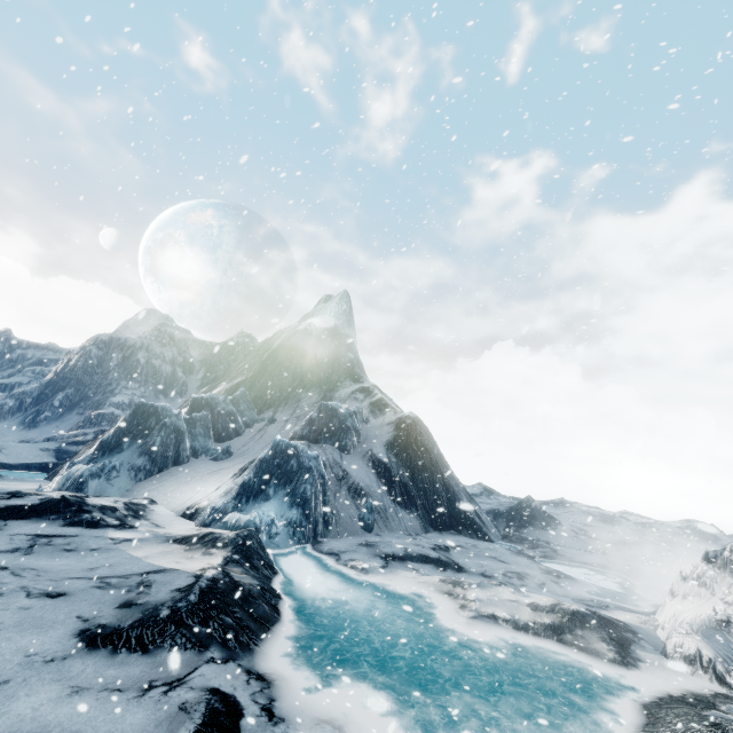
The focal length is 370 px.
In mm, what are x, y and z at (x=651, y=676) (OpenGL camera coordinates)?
(8700, -9470, -11203)

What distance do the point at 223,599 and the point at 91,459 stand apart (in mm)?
24419

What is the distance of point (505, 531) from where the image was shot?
123ft

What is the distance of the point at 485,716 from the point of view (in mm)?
8570

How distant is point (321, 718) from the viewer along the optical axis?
740cm

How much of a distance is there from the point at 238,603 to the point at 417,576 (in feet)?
32.3

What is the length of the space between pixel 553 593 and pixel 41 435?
6868 cm

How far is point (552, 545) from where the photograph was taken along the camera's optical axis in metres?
32.0

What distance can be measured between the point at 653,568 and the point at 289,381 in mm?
40315

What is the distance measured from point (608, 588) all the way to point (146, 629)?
991 inches

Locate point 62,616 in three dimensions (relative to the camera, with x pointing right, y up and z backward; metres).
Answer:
(-7.60, -6.25, -9.16)

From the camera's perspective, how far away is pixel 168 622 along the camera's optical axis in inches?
362

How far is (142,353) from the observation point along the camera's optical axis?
245 ft

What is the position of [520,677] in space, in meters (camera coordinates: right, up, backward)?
(4.42, -8.92, -10.51)

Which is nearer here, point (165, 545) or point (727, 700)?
point (727, 700)

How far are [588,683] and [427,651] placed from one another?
465 cm

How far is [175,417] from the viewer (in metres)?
33.3

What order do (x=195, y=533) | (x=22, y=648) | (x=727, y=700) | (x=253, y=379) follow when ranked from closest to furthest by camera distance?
(x=22, y=648), (x=727, y=700), (x=195, y=533), (x=253, y=379)

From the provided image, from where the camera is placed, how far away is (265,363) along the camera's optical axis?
50.2 meters

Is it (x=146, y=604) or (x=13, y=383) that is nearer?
(x=146, y=604)

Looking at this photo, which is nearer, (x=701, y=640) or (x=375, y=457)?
(x=701, y=640)

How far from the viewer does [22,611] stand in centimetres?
912

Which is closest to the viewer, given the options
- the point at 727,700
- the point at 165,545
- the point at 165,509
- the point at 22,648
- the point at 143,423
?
the point at 22,648
